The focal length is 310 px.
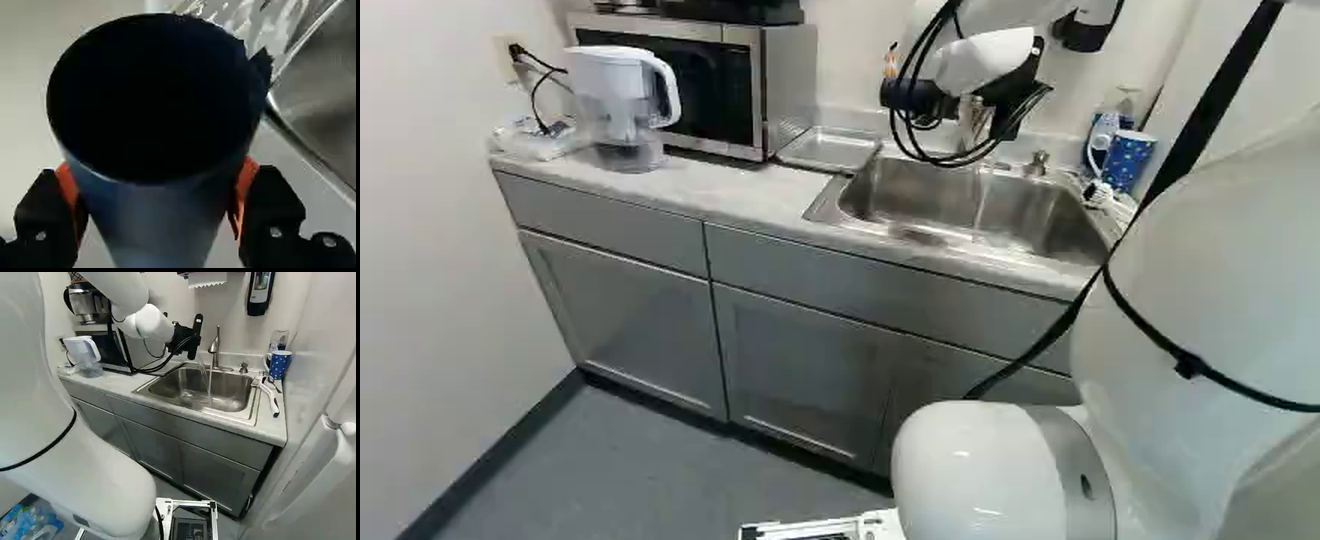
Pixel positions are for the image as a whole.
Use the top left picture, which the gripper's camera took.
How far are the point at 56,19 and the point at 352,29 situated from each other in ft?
1.262

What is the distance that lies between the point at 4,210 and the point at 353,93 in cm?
57.5

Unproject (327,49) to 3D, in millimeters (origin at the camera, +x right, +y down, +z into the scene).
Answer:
(191, -109, 410)

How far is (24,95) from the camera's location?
43.9cm

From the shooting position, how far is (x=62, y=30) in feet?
1.337

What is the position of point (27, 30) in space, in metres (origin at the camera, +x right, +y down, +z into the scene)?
(-0.197, -0.134, 0.387)

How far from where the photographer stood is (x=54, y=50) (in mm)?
419

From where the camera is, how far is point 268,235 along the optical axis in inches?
5.08

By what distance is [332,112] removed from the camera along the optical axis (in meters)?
0.395

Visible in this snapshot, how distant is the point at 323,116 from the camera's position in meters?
0.389

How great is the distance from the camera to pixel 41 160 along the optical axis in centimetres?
52.2

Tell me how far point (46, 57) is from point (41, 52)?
0.035 ft

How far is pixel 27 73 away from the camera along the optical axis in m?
0.420
